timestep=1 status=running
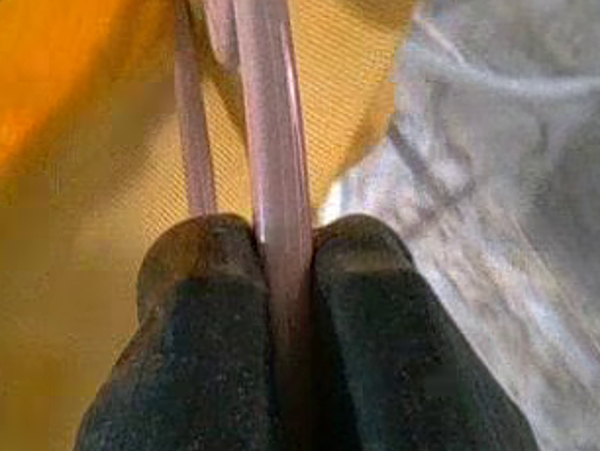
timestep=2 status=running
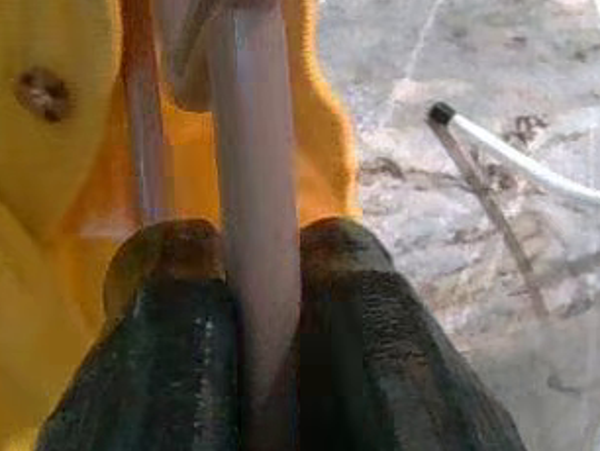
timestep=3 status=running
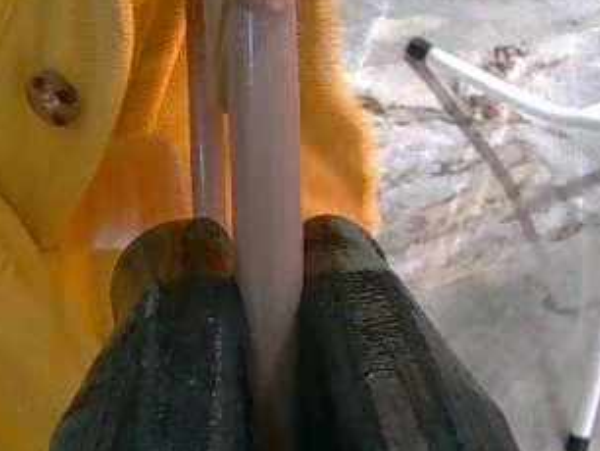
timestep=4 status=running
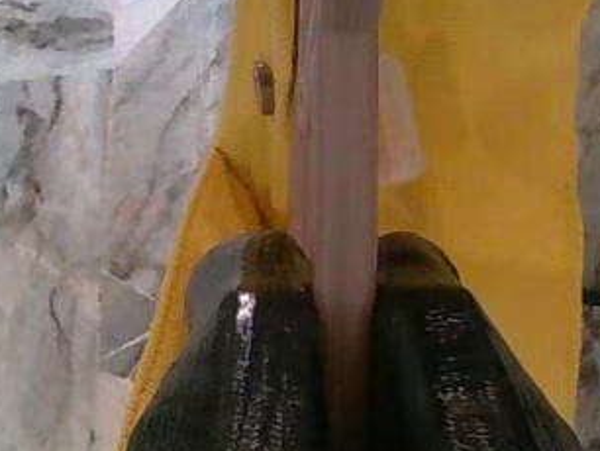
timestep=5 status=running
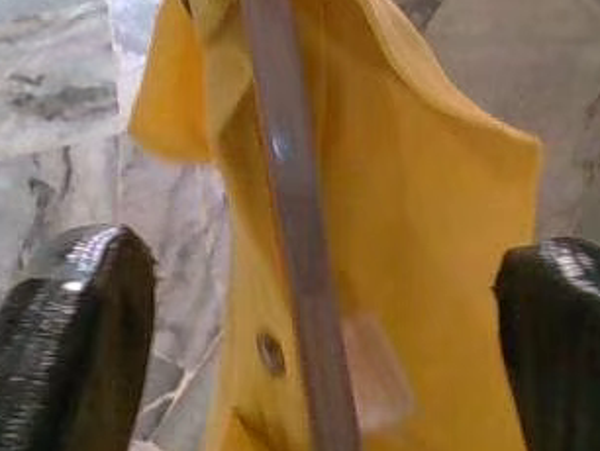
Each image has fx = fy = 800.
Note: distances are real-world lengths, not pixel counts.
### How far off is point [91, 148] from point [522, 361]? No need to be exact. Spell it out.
one hundred ten centimetres

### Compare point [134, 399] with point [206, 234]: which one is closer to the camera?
point [134, 399]

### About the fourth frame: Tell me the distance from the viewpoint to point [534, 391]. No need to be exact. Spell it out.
seven centimetres

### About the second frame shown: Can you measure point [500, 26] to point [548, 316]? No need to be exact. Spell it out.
forty-three centimetres

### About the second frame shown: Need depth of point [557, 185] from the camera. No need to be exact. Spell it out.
one hundred three centimetres

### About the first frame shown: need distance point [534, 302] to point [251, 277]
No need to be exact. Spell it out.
eighty-nine centimetres

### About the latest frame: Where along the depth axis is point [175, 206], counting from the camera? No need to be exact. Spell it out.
one hundred seven centimetres

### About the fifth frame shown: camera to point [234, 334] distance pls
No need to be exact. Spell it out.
fifteen centimetres

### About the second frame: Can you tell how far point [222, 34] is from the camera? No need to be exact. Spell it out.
eight centimetres

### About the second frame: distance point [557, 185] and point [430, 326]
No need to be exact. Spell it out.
one hundred one centimetres

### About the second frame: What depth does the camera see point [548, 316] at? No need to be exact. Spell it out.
one hundred ten centimetres

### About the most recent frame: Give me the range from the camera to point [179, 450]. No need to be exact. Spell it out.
eighty-nine centimetres

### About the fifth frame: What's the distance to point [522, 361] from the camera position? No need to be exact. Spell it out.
ten centimetres

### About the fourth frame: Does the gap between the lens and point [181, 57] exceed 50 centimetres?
yes

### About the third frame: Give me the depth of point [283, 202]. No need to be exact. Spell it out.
eight centimetres

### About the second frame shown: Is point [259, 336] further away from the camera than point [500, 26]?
no

